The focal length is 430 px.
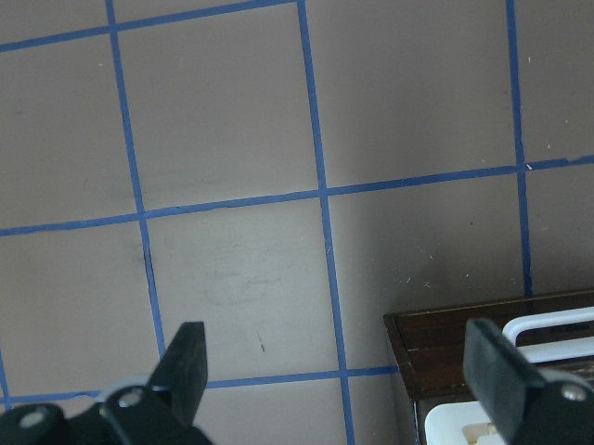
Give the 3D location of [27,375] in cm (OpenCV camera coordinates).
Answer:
(-38.7, 21.6, 60.2)

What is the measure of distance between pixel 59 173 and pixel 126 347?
247 millimetres

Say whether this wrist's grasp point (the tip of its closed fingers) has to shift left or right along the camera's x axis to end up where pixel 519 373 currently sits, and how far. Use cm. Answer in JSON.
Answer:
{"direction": "right", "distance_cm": 4.2}

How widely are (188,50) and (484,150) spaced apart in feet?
1.255

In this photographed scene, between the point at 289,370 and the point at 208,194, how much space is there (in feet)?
0.831

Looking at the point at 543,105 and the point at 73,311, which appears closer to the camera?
the point at 543,105

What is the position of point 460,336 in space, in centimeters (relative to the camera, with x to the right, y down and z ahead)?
(16.1, 11.9, 44.6)

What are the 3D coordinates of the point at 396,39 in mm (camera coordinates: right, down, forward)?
(110, -218, 518)

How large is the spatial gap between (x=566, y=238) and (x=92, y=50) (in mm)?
634

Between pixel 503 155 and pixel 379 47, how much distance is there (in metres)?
0.198

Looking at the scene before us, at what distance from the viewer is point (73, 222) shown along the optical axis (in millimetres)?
574

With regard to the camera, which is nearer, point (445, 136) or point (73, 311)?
point (445, 136)

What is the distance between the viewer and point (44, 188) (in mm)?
573

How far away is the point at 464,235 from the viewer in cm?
53.4

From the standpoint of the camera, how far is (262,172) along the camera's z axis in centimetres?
54.7

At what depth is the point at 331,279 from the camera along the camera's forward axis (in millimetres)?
553

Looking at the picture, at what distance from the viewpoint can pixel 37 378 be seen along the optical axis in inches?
23.68

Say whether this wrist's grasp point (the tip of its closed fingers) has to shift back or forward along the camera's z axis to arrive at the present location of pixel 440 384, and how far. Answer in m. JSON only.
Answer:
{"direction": "forward", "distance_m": 0.199}

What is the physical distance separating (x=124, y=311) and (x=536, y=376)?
566mm

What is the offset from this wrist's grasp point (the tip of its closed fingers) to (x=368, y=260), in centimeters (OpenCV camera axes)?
(6.9, 1.0, 38.8)

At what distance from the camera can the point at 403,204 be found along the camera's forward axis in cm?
53.7

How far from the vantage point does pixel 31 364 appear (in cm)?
60.0

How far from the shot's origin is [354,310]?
555 mm

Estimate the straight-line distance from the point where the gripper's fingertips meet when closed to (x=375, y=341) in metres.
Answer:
0.422
